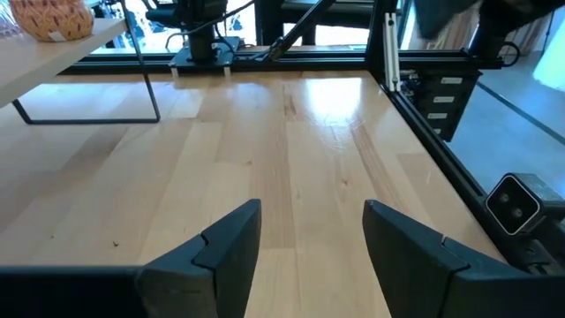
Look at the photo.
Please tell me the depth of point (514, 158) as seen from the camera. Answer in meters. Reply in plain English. The distance between the lens and point (514, 158) is 1.75 m.
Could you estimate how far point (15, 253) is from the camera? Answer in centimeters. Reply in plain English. From where the picture was taken, point (15, 253) is about 26 cm away.
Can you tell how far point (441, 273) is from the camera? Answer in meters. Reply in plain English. Point (441, 273) lies at roughly 0.06 m from the camera.
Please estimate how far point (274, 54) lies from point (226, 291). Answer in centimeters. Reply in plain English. Straight-line distance, point (274, 54) to point (226, 291): 58 cm.
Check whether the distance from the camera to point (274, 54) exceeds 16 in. yes
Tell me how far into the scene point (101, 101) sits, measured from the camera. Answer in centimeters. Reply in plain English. From where the picture was taken, point (101, 101) is about 50 cm away.
